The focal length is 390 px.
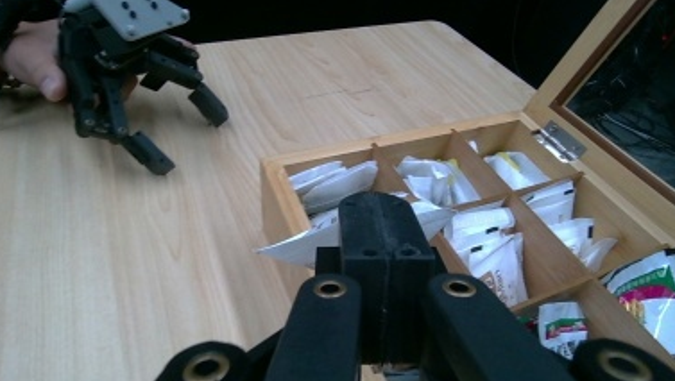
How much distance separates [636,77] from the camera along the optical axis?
10.96 inches

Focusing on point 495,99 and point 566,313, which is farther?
point 495,99

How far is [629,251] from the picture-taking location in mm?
260

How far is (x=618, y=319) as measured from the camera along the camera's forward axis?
207 mm

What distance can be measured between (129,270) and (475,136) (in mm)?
280

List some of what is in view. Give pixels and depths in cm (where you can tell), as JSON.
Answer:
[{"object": "white packet", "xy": [303, 242]}, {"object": "table", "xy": [95, 278], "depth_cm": 26.6}]

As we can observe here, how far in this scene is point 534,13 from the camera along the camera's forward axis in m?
1.390

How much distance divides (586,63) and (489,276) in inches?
7.44

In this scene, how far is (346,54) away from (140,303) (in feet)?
1.305

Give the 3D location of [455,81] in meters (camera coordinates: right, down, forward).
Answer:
(0.154, -0.142, 0.506)

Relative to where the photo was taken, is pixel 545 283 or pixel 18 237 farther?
pixel 18 237

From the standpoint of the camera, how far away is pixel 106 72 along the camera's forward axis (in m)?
0.312

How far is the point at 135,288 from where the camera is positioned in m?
0.263

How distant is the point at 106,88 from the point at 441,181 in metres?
0.268

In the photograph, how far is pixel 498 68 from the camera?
0.546 meters

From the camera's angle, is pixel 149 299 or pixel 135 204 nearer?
pixel 149 299

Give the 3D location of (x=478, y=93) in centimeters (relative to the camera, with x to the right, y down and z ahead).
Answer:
(17.9, -12.2, 49.1)

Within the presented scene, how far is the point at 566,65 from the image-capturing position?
30.7 centimetres
